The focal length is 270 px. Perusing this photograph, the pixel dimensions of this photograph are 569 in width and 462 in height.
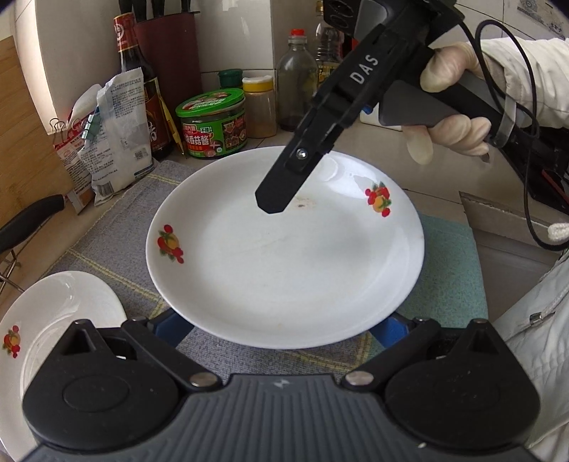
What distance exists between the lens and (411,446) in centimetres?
3.5

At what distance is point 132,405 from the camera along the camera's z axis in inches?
1.74

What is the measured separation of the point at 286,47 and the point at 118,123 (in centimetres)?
30.6

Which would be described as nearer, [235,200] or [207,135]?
[235,200]

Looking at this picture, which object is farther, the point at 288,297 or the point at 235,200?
the point at 235,200

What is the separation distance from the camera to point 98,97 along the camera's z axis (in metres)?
0.241

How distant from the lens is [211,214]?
198mm

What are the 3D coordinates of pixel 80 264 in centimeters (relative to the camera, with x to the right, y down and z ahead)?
(-21.6, 2.8, 22.5)

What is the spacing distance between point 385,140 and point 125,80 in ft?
1.341

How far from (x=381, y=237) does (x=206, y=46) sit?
0.447 m

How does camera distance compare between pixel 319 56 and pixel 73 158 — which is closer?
pixel 73 158

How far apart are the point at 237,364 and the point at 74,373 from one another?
126mm

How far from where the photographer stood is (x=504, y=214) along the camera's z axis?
0.286 metres

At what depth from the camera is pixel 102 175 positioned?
284 millimetres

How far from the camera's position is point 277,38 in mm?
346

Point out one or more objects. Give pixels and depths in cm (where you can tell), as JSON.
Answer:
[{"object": "green-lidded jar", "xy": [213, 124], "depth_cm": 32.4}, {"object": "glossy white round plate", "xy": [284, 256], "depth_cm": 17.6}, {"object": "smaller plate", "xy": [53, 312]}]

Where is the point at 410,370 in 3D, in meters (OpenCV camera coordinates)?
(0.034, 0.035, 0.057)

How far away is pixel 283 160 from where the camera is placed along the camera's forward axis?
13.1 cm
